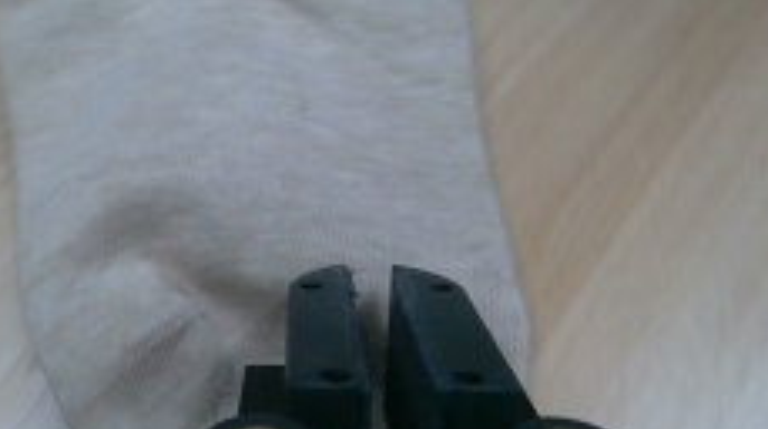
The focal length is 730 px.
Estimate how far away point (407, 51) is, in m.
0.128
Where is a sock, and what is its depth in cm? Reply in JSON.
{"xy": [236, 48], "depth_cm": 12.7}
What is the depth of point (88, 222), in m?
0.104
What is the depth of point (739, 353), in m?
0.120
